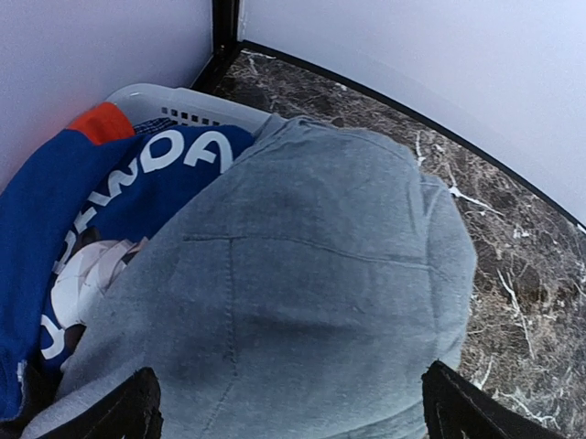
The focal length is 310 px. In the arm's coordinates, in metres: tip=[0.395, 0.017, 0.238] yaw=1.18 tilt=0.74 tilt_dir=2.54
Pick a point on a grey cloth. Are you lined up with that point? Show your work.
Grey cloth: pixel (289, 308)
Spot straight below the gripper: (281, 374)
Offset right in the image ≈ 0.004 m
Offset up in the image ≈ 0.028 m
Image right, in the arm's axes = (cos(yaw), sin(yaw)) = (cos(1.18), sin(1.18)) = (0.381, 0.925)
Image up, in the arm's axes = (-sin(yaw), cos(yaw)) = (-0.925, 0.381)
Move = offset right × image right + offset up × image up = 0.004 × (0.381, 0.925) + 0.028 × (-0.925, 0.381) = (-0.024, 0.014) m
New position = tip + move = (0.395, 0.017) + (-0.024, 0.014) = (0.371, 0.031) m
Distance to move = √((-0.024)² + 0.014²) = 0.028 m
Lined up (within 0.02 m)? 0.028 ≥ 0.02, so no
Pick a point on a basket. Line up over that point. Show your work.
Basket: pixel (143, 102)
Spot straight below the gripper: (281, 374)
Offset right in the image ≈ -0.109 m
Offset up in the image ≈ 0.201 m
Image right, in the arm's axes = (cos(yaw), sin(yaw)) = (cos(1.18), sin(1.18)) = (0.381, 0.925)
Image up, in the arm's axes = (-sin(yaw), cos(yaw)) = (-0.925, 0.381)
Move = offset right × image right + offset up × image up = -0.109 × (0.381, 0.925) + 0.201 × (-0.925, 0.381) = (-0.227, -0.024) m
New position = tip + move = (0.395, 0.017) + (-0.227, -0.024) = (0.168, -0.007) m
Distance to move = √((-0.227)² + (-0.024)²) = 0.228 m
Already lined up (within 0.02 m)? 0.228 ≥ 0.02, so no
